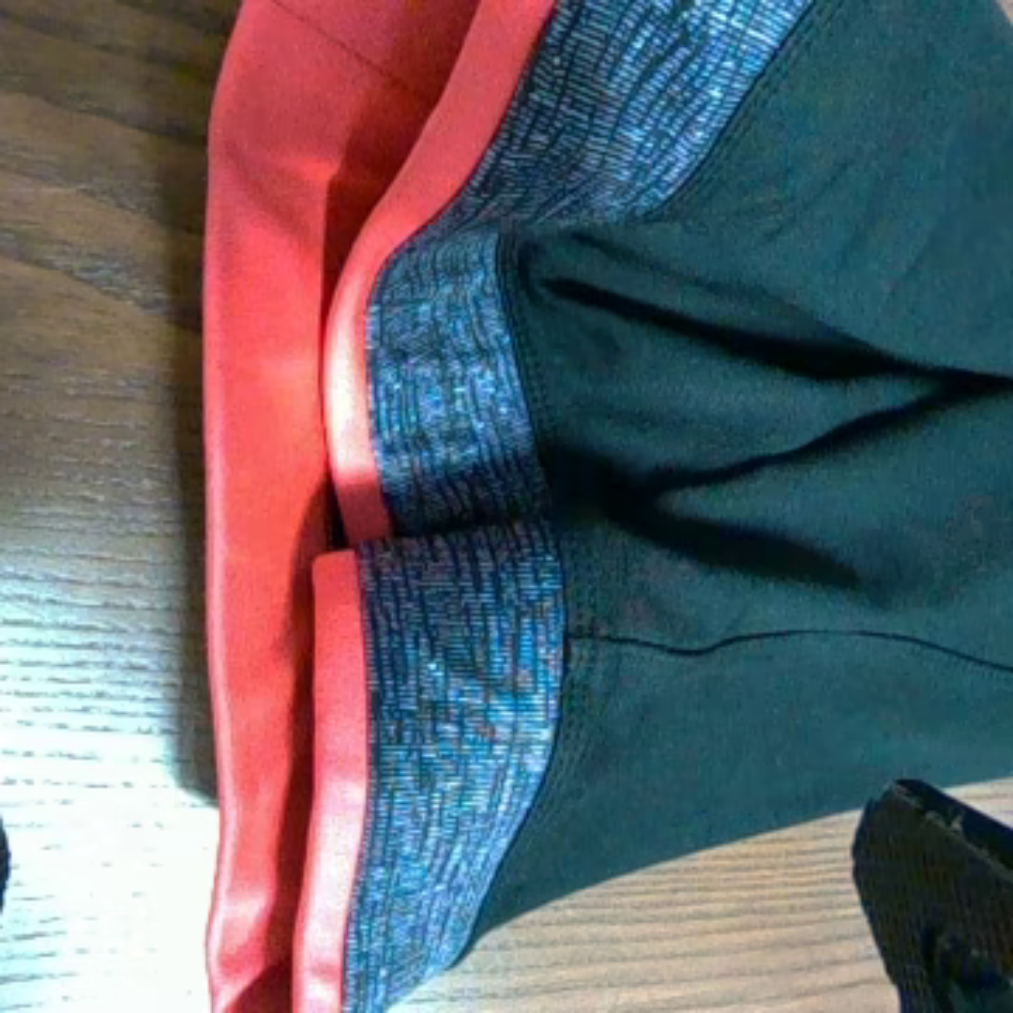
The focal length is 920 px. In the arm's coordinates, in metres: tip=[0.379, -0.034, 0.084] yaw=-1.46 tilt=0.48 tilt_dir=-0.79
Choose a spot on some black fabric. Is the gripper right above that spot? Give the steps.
Black fabric: pixel (929, 426)
Where the gripper would land: (281, 647)
Gap right in the picture: about 0.168 m
Gap up in the picture: about 0.035 m
Picture right, in the arm's axes = (cos(yaw), sin(yaw)) = (cos(-1.46), sin(-1.46)) = (0.111, -0.994)
Picture up, in the arm's axes = (-sin(yaw), cos(yaw)) = (0.994, 0.111)
Move = gap right * picture right + gap up * picture up = 0.168 * (0.111, -0.994) + 0.035 * (0.994, 0.111) = (0.053, -0.163) m
Goal = tip + move = (0.379, -0.034) + (0.053, -0.163) = (0.432, -0.197) m
Distance to move = sqrt(0.053^2 + (-0.163)^2) = 0.171 m
Lined up (within 0.02 m)? 0.171 >= 0.02, so no
